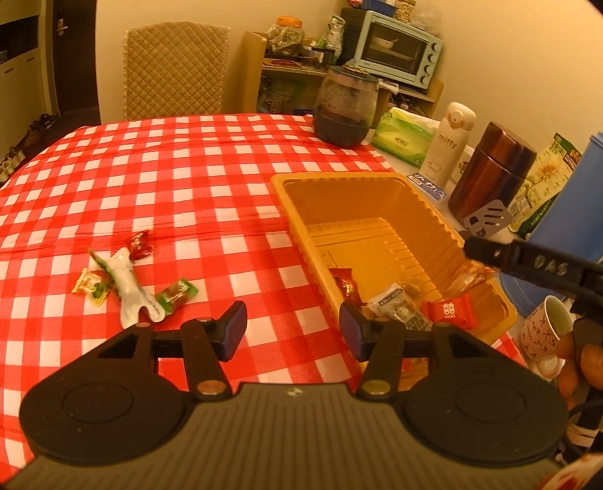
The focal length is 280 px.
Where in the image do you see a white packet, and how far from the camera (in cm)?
(128, 287), 23.1 cm

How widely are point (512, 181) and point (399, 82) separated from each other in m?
1.018

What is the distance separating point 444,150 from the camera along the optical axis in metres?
0.472

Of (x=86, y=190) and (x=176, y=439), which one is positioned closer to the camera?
(x=176, y=439)

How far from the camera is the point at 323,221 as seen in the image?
377 mm

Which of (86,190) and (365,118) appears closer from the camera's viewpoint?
(86,190)

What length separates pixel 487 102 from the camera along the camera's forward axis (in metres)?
0.881

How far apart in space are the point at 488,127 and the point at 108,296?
0.605m

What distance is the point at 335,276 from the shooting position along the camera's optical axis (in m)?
0.297

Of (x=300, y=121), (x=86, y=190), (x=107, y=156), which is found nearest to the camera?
(x=86, y=190)

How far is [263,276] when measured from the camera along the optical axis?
301mm

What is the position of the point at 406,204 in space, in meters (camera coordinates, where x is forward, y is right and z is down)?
(0.382, 0.163, -0.049)

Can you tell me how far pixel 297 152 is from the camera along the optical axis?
0.511m

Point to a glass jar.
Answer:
(345, 109)

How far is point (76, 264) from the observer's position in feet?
0.829

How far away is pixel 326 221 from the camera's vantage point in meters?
0.378

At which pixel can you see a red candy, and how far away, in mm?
[140,243], 277 mm

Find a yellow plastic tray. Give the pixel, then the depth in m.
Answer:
(377, 181), 0.379 m

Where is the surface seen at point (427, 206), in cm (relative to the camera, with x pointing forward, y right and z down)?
(35.4, 18.3, -4.3)

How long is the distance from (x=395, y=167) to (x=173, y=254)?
478 mm

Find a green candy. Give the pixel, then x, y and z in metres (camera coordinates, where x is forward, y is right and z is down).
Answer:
(177, 296), at (0.249, -0.111, 0.055)

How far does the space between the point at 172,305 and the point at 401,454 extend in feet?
0.805
